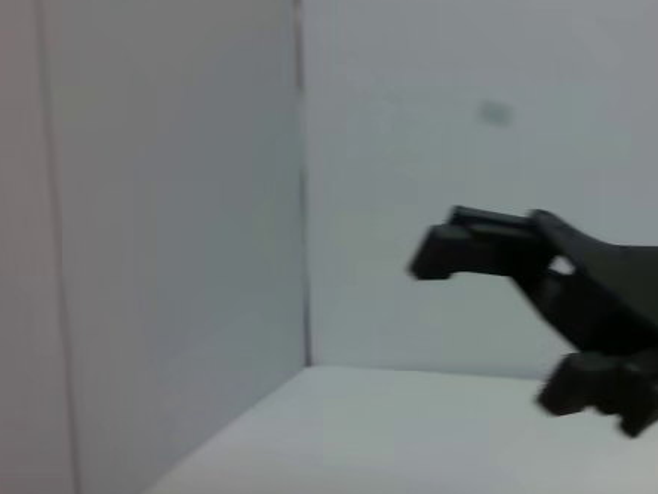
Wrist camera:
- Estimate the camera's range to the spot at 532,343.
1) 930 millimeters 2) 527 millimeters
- 1)
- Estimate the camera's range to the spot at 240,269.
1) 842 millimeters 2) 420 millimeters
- 1)
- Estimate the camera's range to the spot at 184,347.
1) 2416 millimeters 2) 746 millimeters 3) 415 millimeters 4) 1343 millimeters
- 2)
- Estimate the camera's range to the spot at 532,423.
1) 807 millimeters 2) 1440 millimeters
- 1)
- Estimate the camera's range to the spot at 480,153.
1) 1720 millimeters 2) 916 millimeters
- 2)
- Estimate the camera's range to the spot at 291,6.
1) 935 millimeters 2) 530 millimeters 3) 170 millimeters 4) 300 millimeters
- 1)
